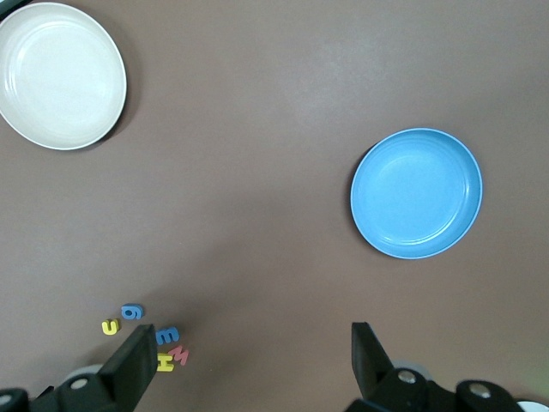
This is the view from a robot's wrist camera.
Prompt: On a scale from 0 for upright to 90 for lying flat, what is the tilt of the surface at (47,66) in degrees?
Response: 88°

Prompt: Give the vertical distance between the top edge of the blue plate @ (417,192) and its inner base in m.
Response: 0.02 metres

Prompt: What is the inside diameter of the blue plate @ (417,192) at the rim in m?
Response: 0.19 metres

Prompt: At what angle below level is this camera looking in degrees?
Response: 80°

